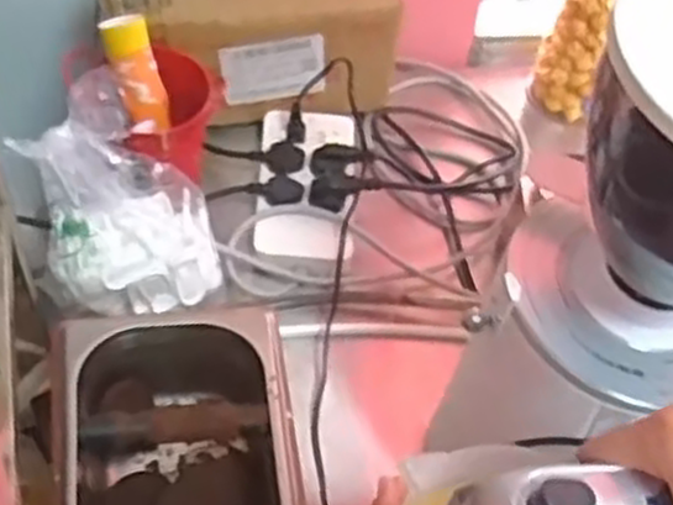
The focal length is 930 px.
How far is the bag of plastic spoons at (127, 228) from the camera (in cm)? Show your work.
Opposite edges: (74, 120), (141, 315)
Physical size ≈ 16.6 cm
Apparent size = √((141 - 74)² + (315 - 120)²) = 206 px
Depth = focal length · physical size / apparent size = 930 · 16.6 / 206 = 74.9 cm
